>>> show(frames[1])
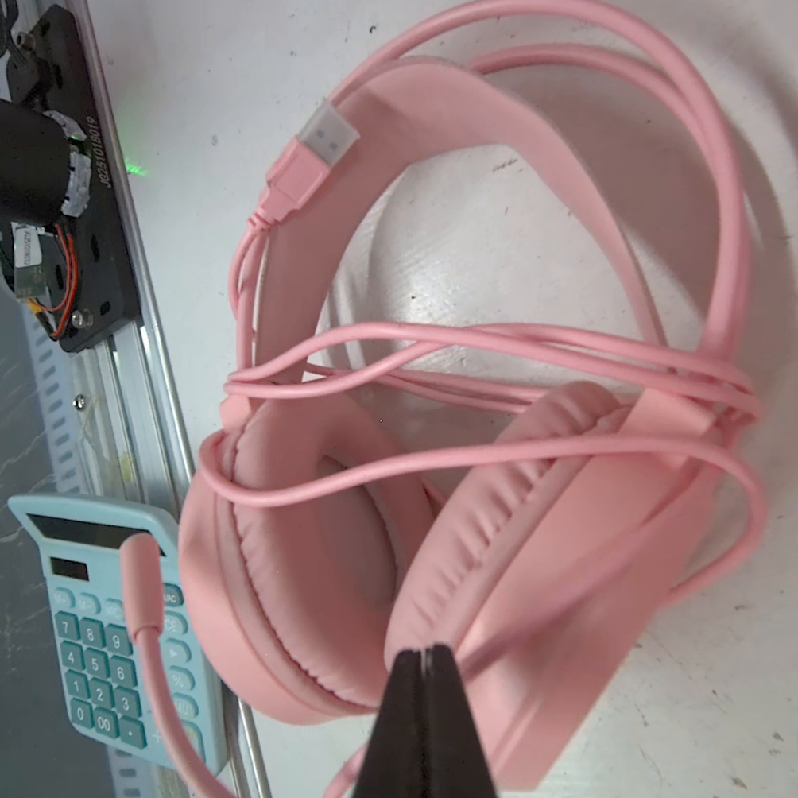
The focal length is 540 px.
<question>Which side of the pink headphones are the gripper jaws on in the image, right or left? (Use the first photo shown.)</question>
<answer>left</answer>
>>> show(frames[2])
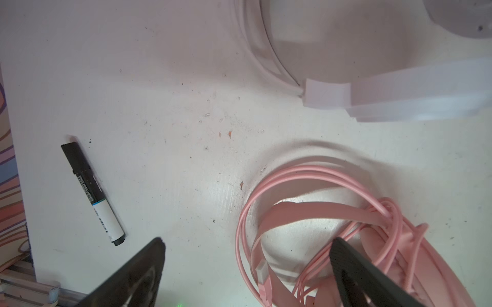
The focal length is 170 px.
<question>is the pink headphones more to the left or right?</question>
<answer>right</answer>
